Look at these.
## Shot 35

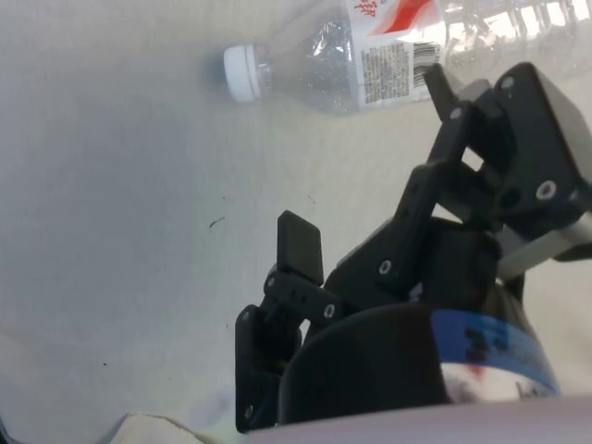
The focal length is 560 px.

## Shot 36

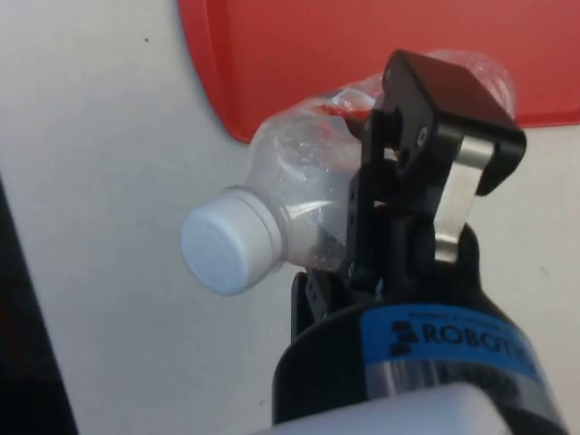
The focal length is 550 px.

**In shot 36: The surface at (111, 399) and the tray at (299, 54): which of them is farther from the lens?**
Between the tray at (299, 54) and the surface at (111, 399), the one that lies farther from the camera is the surface at (111, 399).

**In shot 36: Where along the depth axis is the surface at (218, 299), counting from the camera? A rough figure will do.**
The camera depth at the surface at (218, 299) is 587 mm.

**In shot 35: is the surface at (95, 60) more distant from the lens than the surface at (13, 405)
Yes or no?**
no

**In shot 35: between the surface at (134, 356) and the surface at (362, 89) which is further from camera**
Between the surface at (134, 356) and the surface at (362, 89), the more distant from the lens is the surface at (134, 356).

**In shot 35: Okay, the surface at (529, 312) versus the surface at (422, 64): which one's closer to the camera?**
Of the surface at (529, 312) and the surface at (422, 64), the shallower in depth is the surface at (422, 64).

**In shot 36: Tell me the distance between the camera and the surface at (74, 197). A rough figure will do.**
The surface at (74, 197) has a depth from the camera of 544 mm.

